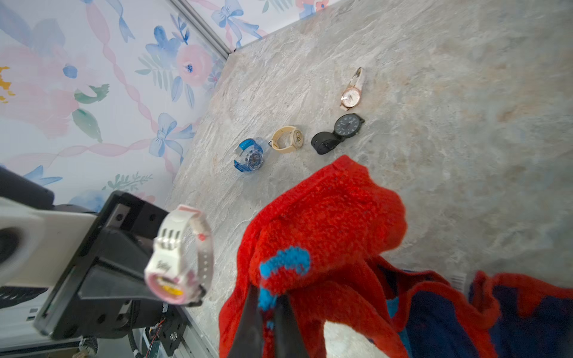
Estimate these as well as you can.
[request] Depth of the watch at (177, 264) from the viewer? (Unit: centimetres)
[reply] 11.6 centimeters.
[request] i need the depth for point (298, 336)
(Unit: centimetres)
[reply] 6.3 centimeters.
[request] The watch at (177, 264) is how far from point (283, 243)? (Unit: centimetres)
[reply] 7.4 centimeters.
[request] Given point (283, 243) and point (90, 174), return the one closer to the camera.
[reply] Point (283, 243).
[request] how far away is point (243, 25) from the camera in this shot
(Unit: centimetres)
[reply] 66.6 centimeters.
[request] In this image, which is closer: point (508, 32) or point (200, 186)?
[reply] Point (508, 32).
